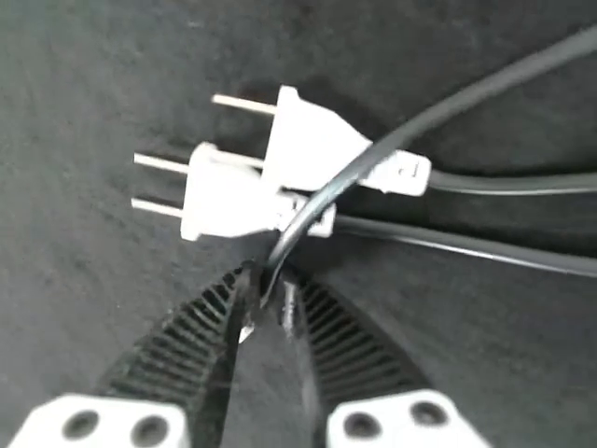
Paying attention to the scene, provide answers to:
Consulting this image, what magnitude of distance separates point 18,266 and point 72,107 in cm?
6.7

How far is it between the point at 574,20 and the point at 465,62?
0.071 ft

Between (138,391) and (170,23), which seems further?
(170,23)

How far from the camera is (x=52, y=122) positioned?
12.4 cm

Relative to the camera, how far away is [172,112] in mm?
116

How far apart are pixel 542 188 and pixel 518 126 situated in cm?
1.6

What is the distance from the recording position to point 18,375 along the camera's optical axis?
0.586 ft

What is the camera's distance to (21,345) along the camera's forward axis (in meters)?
0.17

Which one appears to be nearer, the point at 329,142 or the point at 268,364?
the point at 329,142

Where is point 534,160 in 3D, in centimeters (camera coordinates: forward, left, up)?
(9.8, -5.6, 1.3)

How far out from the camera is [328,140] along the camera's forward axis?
0.341 feet

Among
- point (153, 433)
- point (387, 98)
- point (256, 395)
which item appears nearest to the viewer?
point (153, 433)

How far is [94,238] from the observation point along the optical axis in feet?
0.45

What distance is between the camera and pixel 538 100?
0.09m

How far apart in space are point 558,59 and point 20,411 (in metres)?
0.24

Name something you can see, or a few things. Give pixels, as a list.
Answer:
- thin cord (322, 202)

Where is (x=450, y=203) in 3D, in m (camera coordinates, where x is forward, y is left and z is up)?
(0.107, -0.040, 0.004)

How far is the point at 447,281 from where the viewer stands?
116 millimetres
